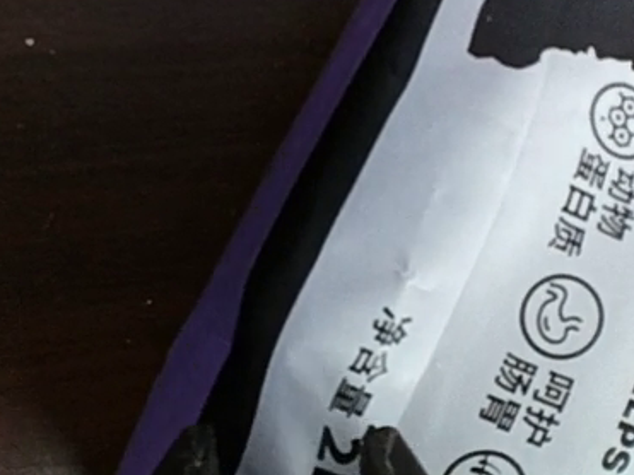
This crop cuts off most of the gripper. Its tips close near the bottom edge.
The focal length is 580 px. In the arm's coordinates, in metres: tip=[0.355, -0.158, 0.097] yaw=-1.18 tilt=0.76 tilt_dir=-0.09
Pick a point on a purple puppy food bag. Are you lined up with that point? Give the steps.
Purple puppy food bag: pixel (520, 248)
Spot straight below the gripper: (288, 453)
Error right in the image ≈ 0.040 m
Error up in the image ≈ 0.037 m
Image right, in the arm's axes = (cos(yaw), sin(yaw)) = (cos(-1.18), sin(-1.18)) = (0.381, -0.925)
Image up, in the arm's axes = (-sin(yaw), cos(yaw)) = (0.925, 0.381)
Move = error right · image right + error up · image up = 0.040 · (0.381, -0.925) + 0.037 · (0.925, 0.381) = (0.049, -0.023) m
New position = tip + move = (0.355, -0.158) + (0.049, -0.023) = (0.404, -0.181) m
Length of the move = √(0.049² + (-0.023)²) = 0.054 m
Lined up (within 0.02 m)? 0.054 ≥ 0.02, so no
